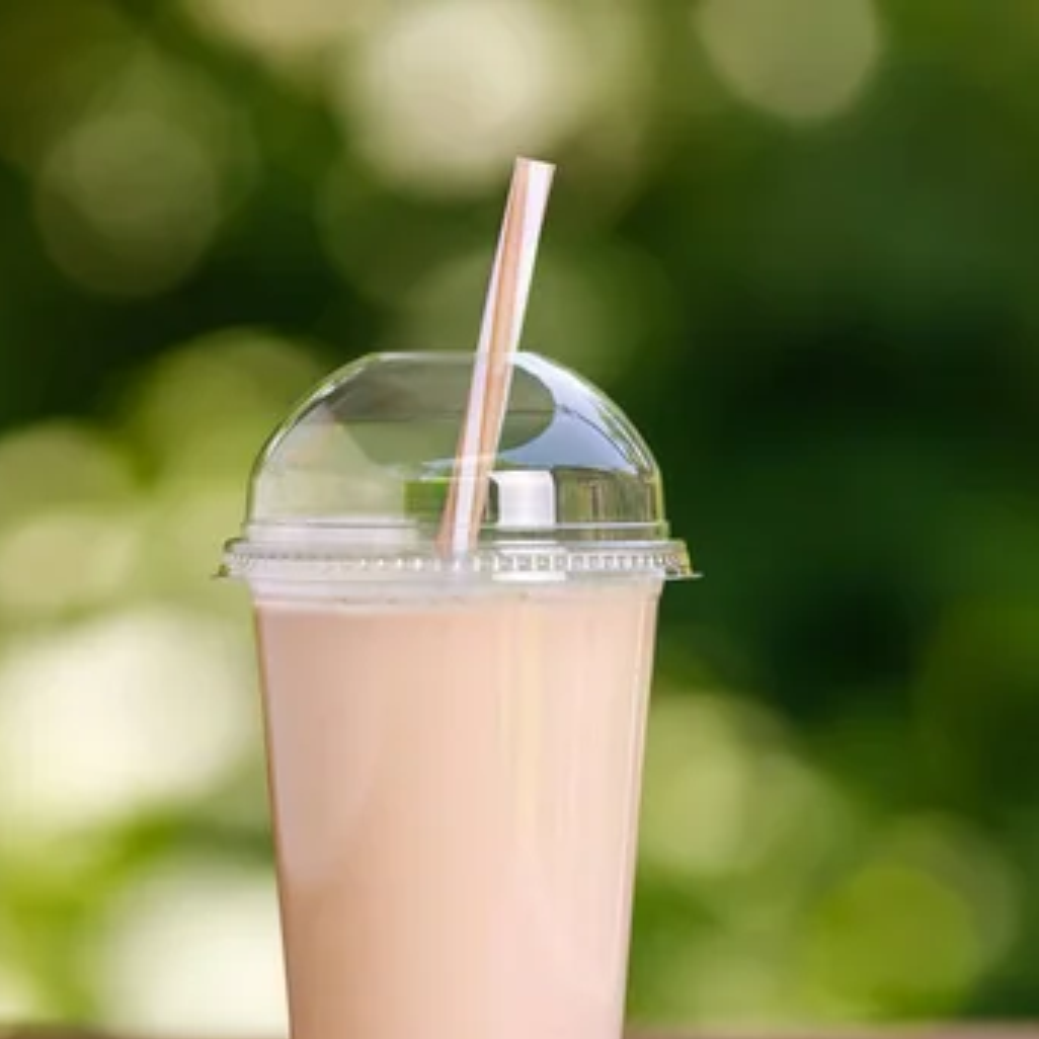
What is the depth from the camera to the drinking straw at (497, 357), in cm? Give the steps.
Opposite edges: (535, 160), (455, 557)
True span parallel to the image plane ≈ 8.3 cm
Span in pixels = √((535 - 455)² + (557 - 160)²) = 405 px
Focal length ≈ 8250 px
Distance from the camera = focal length · true span / span in pixels = 8250 · 8.3 / 405 = 169.1 cm
